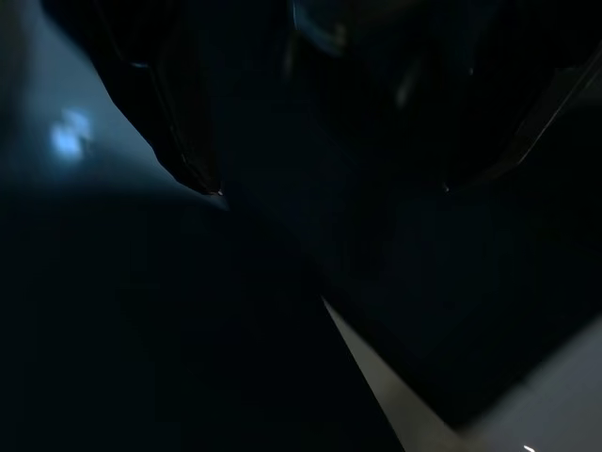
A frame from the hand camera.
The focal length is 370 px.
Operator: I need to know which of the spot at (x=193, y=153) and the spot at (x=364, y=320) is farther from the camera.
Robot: the spot at (x=364, y=320)
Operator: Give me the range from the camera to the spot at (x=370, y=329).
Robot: 84.6 cm
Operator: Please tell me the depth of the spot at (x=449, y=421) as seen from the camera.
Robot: 94.8 cm
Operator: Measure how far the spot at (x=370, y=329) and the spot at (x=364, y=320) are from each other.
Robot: 2.6 cm
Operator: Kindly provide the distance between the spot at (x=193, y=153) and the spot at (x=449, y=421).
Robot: 106.3 cm
